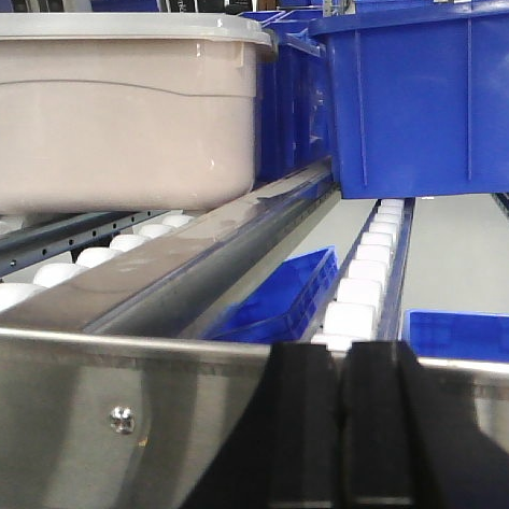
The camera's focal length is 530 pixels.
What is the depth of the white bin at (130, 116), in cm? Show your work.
Real size ≈ 15.1 cm
Opposite edges: (130, 14), (130, 209)
Apparent size = 209 - 14 = 195 px
Distance = focal length × real size / apparent size = 530 × 15.1 / 195 = 41.0 cm
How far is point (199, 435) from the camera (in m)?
0.14
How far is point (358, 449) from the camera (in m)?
0.08
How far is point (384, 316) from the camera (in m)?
0.27
